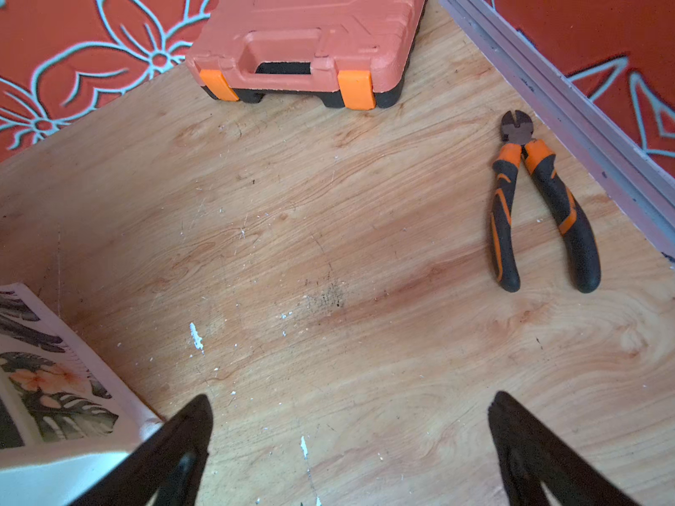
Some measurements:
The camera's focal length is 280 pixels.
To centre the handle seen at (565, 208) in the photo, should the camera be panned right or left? Right.
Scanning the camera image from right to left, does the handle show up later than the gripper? No.
